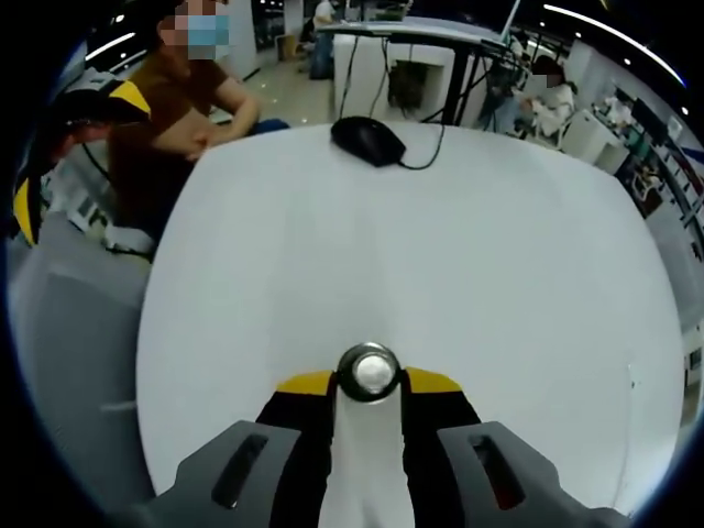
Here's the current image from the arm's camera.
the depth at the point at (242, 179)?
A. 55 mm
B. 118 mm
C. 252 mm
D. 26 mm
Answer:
C.
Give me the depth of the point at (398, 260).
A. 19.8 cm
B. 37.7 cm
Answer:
A.
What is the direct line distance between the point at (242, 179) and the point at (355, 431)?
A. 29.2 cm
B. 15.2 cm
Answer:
A.
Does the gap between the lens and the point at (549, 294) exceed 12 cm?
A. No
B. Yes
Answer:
B.
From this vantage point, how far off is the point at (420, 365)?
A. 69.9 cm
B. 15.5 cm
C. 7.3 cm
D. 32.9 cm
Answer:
B.
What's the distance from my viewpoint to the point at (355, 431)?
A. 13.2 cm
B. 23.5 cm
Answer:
A.
